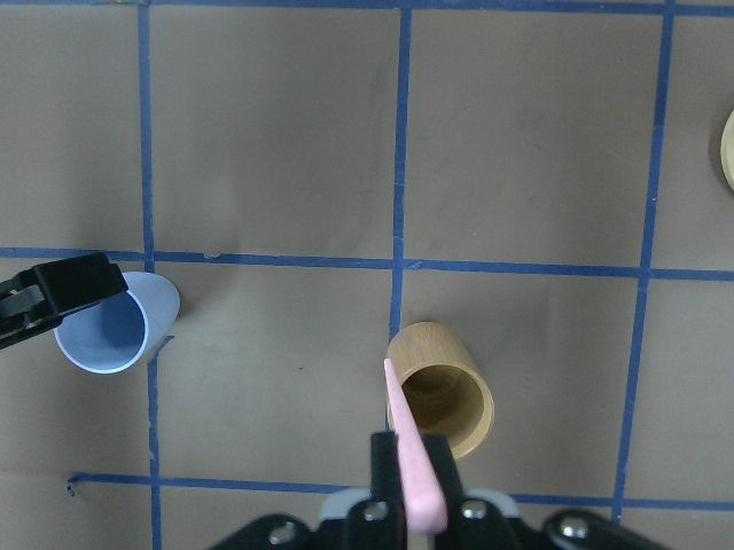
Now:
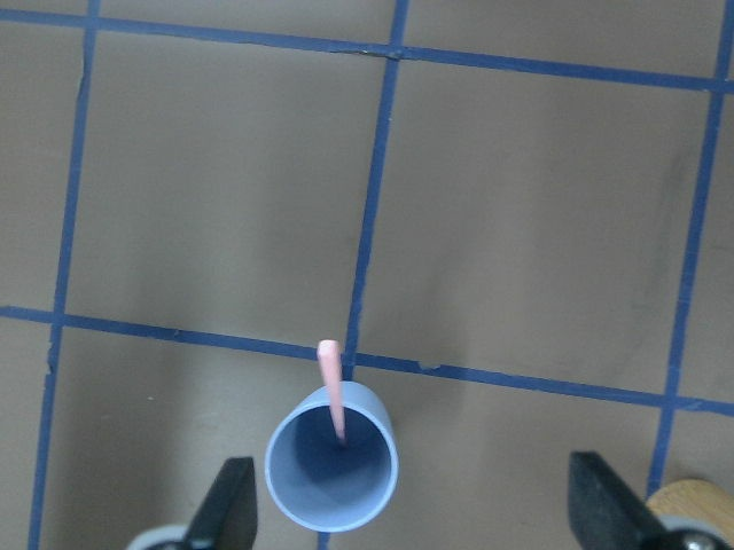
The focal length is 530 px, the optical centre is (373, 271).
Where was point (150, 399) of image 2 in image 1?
hidden
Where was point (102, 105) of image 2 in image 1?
out of view
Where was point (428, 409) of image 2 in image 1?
[216, 291]
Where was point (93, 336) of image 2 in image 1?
out of view
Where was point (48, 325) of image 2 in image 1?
out of view
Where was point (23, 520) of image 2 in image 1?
out of view
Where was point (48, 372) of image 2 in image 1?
out of view
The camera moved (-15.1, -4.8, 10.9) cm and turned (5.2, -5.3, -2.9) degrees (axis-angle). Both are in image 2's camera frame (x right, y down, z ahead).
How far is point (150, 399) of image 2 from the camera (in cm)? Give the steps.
Match in image 1: hidden, so can't triangulate
Depth by eye ≈ 43.3 cm
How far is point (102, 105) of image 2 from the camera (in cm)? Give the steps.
Match in image 1: out of view, so can't triangulate
Depth by eye ≈ 42.2 cm
